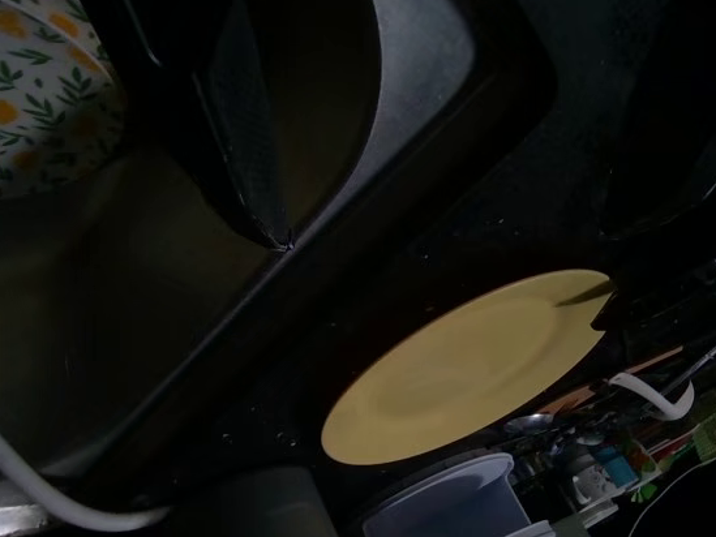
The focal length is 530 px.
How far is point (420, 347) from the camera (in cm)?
25.5
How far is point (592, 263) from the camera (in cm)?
25.9
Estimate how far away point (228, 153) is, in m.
0.08
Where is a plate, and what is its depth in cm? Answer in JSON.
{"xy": [496, 351], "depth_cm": 29.9}
